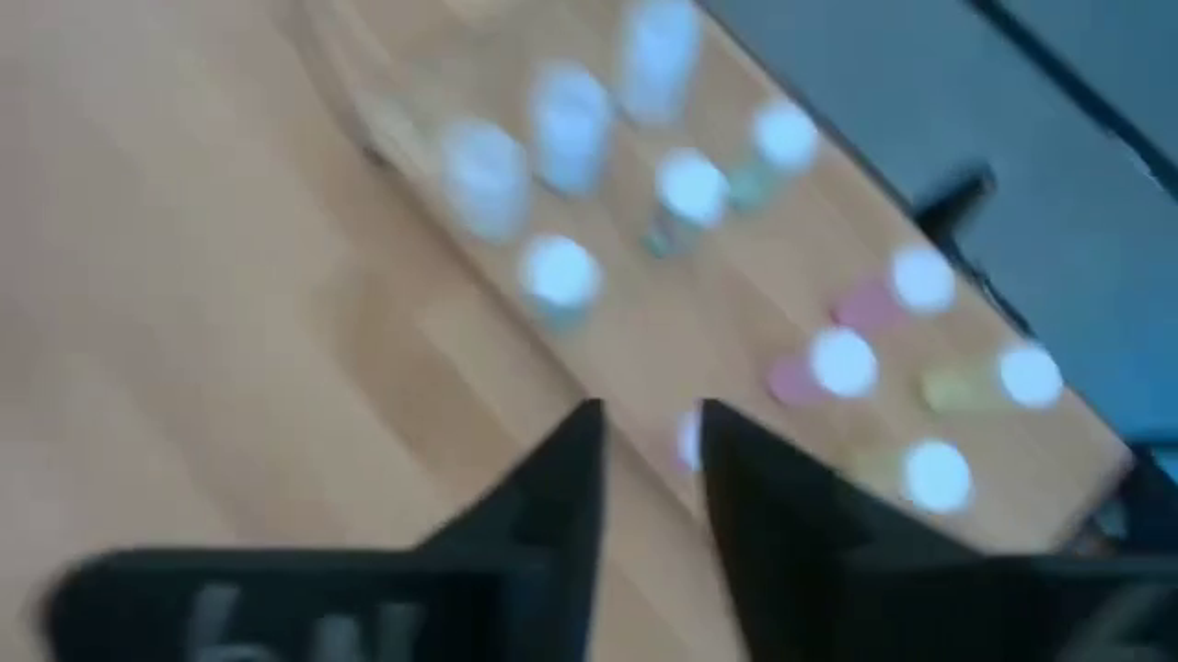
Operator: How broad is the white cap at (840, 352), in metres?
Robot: Around 0.028 m
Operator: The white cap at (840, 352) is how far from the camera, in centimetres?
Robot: Around 24.3 cm
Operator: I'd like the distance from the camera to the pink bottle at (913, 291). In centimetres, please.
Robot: Around 25.2 cm
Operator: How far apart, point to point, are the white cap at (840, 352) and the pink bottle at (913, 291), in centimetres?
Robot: Around 4.4 cm
